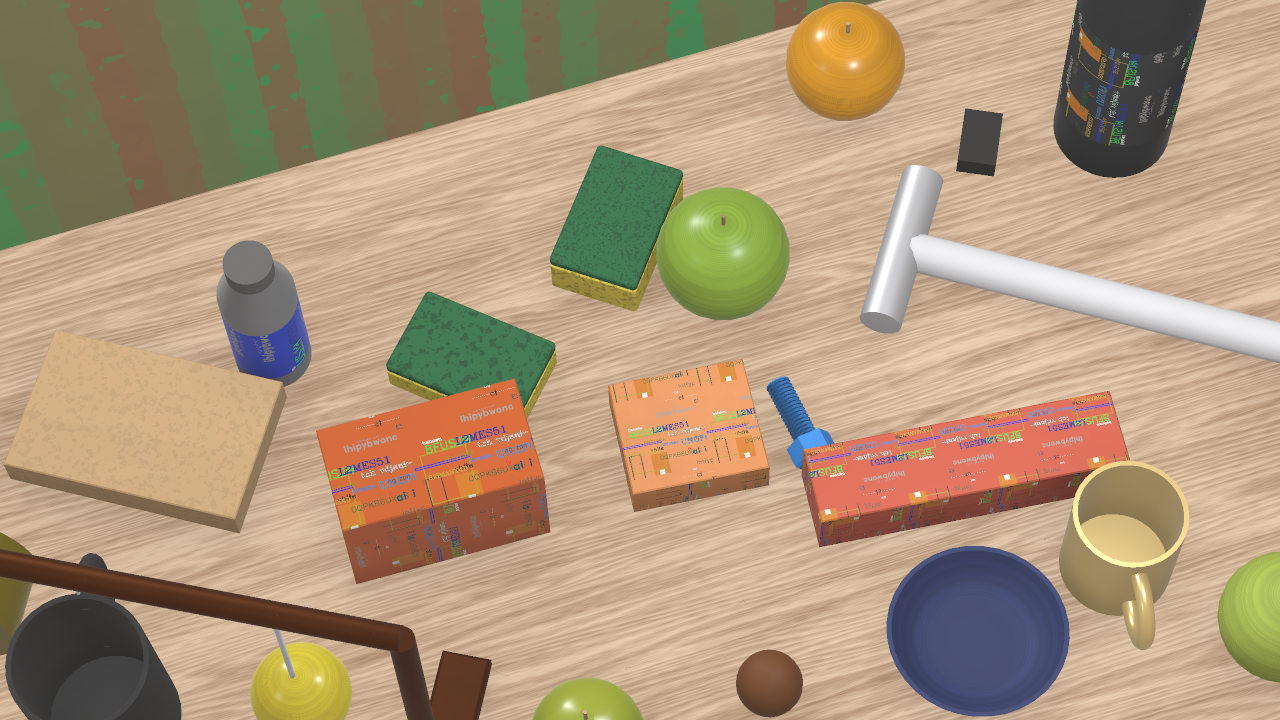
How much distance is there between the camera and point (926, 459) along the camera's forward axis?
73.02 inches

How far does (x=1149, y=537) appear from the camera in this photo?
1868mm

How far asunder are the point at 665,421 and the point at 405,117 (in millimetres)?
586

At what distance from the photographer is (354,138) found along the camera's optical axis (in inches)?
94.02

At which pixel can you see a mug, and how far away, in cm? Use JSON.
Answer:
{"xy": [1124, 543], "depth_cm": 186.7}

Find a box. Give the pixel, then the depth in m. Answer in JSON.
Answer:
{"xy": [435, 480], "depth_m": 1.807}

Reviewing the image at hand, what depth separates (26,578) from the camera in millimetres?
1611

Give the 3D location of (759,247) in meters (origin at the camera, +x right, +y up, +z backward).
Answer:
(0.074, 0.069, -1.886)

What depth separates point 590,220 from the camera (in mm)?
1936

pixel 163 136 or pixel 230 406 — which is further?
pixel 163 136

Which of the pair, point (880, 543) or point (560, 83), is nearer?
point (880, 543)

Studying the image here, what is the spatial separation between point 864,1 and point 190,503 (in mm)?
826

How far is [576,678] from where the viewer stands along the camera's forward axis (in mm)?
1839

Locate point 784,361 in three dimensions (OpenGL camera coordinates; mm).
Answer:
(91, -1, -1930)

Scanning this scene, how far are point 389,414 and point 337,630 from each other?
0.850 ft

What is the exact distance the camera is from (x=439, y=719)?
1.816m

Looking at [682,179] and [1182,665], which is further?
[682,179]

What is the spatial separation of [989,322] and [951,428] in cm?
10.5

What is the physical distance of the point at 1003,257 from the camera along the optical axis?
193.3cm
